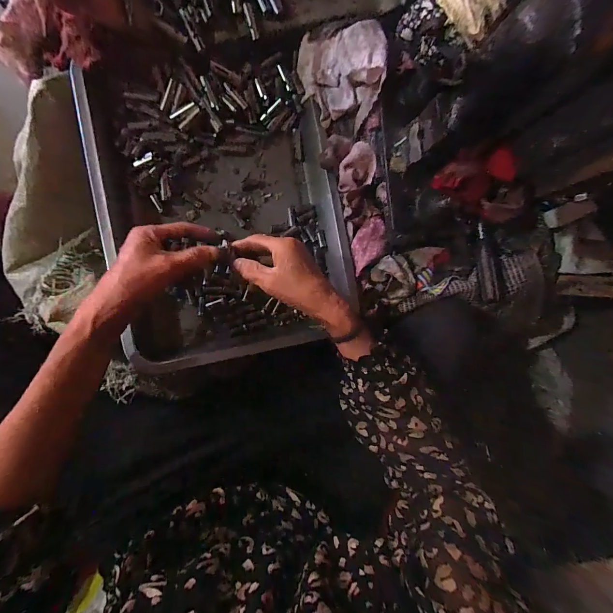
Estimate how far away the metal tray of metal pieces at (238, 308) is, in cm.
40.3
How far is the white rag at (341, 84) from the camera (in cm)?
38.3
